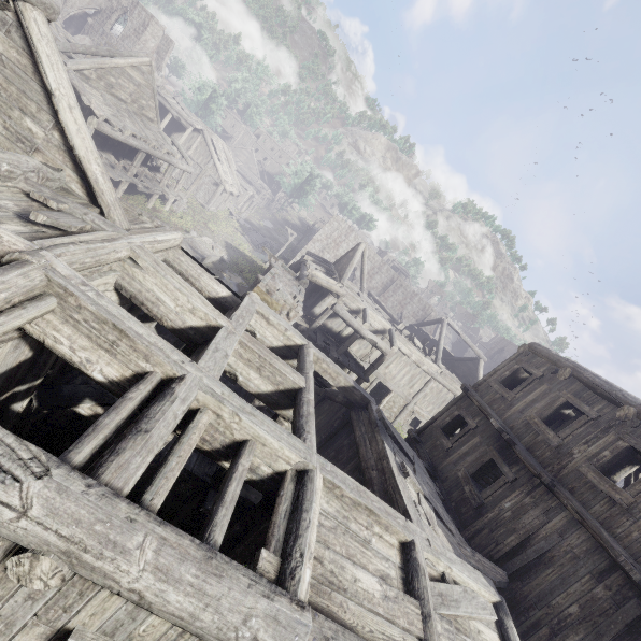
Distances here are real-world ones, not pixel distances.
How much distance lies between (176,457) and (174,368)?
3.72 feet

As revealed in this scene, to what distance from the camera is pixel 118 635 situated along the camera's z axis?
2.92 metres

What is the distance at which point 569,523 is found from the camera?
769 centimetres

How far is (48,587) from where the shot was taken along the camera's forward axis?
2649 mm

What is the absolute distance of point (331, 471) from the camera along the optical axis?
17.4ft

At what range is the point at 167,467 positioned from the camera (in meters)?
3.79

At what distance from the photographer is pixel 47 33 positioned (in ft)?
21.6

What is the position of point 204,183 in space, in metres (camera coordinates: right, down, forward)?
(-12.41, -14.79, 37.38)

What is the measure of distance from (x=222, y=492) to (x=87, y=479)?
5.49 ft

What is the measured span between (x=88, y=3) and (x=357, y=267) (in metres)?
37.0

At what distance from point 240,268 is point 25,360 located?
25.9m

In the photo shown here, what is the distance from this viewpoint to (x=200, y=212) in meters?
35.9

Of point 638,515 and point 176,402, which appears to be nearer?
point 176,402

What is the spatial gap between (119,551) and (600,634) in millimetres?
8459

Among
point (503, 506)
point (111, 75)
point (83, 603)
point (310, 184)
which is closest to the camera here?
point (83, 603)

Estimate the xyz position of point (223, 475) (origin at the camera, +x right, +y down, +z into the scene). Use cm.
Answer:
(-211, 338, 756)

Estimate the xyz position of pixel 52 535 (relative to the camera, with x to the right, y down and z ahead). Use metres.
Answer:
(-1.90, 1.52, 2.50)

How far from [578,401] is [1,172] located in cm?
1375

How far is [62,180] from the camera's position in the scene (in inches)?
274

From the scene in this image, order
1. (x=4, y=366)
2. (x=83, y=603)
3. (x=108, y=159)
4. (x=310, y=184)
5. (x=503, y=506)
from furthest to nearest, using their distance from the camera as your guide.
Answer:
1. (x=310, y=184)
2. (x=108, y=159)
3. (x=503, y=506)
4. (x=4, y=366)
5. (x=83, y=603)

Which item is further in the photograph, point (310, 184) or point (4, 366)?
point (310, 184)

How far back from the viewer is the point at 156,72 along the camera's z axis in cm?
4063

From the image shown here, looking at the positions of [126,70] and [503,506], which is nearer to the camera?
[503,506]
